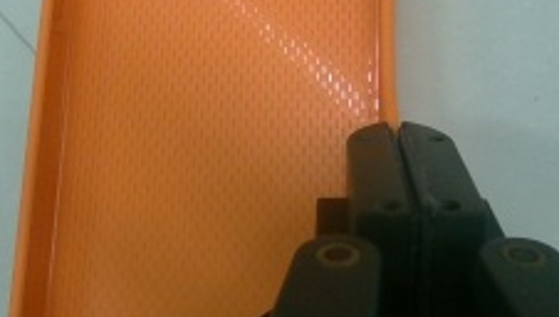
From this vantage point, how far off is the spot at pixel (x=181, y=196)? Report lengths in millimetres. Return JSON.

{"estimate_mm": 102}

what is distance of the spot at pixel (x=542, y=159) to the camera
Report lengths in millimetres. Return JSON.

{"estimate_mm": 107}

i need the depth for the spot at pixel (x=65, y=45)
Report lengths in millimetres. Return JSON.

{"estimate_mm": 114}

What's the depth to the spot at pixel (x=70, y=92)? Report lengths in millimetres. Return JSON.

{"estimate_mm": 111}

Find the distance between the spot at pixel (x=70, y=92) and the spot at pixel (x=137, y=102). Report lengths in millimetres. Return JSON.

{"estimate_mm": 15}

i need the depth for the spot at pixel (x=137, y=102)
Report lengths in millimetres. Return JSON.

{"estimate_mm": 107}

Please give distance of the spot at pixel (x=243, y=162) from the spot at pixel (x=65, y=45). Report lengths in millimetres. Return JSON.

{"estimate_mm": 45}

